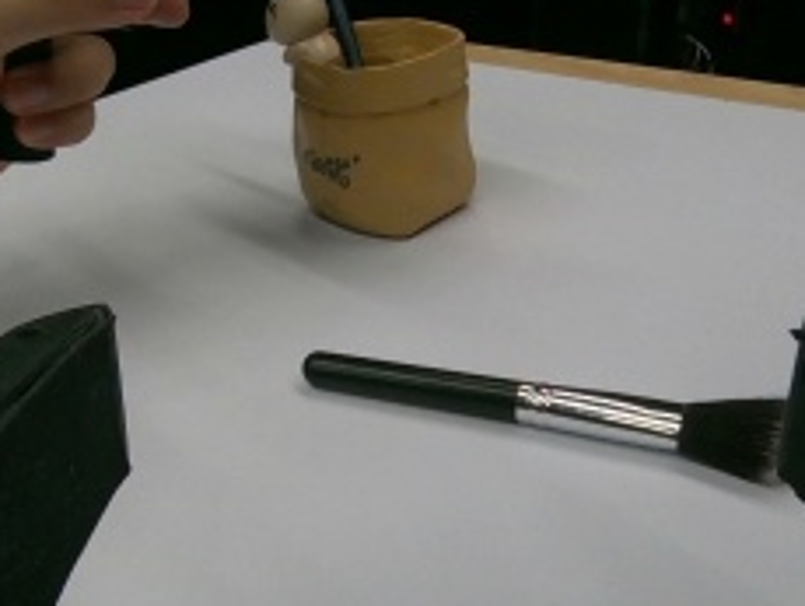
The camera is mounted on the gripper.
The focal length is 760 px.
Q1. If the brush seen at (722,432) and the tan cup seen at (386,169) were packed into a tray keeping their left-to-right order from the photo, which end would the brush seen at (722,432) go in, right or left?
(1) right
(2) left
A1. 1

Q2. If fog creeps into the image from the top edge, which of the brush seen at (722,432) or the tan cup seen at (386,169) is swallowed first?
(1) the tan cup
(2) the brush
A2. 1

Q3. If the image is revealed gradually from the bottom up, which of the brush seen at (722,432) or the tan cup seen at (386,169) appears first?
(1) the brush
(2) the tan cup
A3. 1

Q4. If this were one lens of a stereo pair, which would show the larger disparity between left and right images: the brush seen at (722,432) or the tan cup seen at (386,169)?
(1) the tan cup
(2) the brush
A4. 2

Q5. With only the camera's flash lighting them and equally reflective surfaces, which should I tell someone will look brighter, the tan cup seen at (386,169) or the brush seen at (722,432)?
(1) the tan cup
(2) the brush
A5. 2

